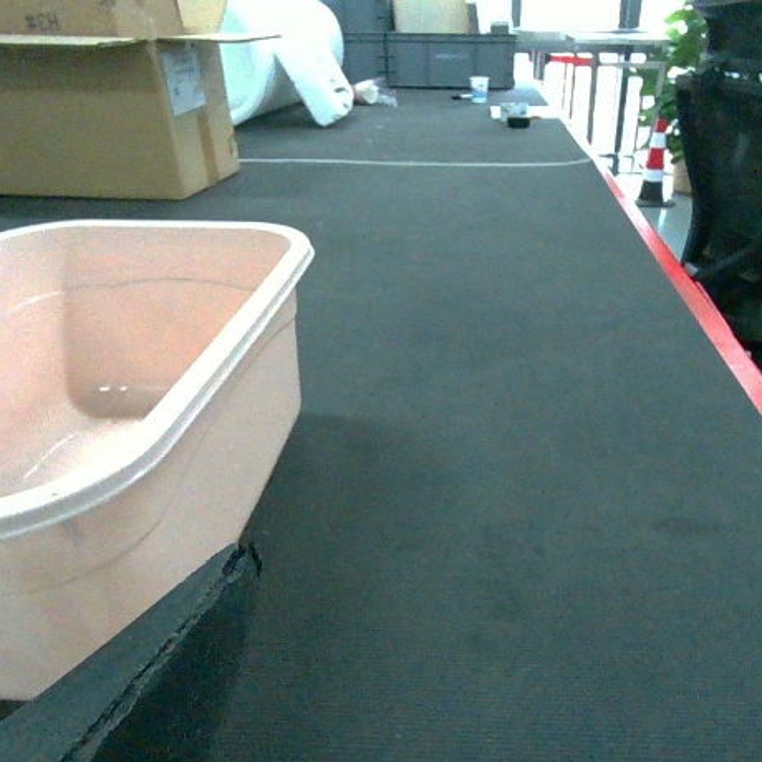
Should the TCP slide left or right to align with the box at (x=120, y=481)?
left
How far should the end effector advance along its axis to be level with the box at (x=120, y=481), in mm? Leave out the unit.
115
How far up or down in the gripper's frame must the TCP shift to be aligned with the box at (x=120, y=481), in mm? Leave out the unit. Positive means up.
-70
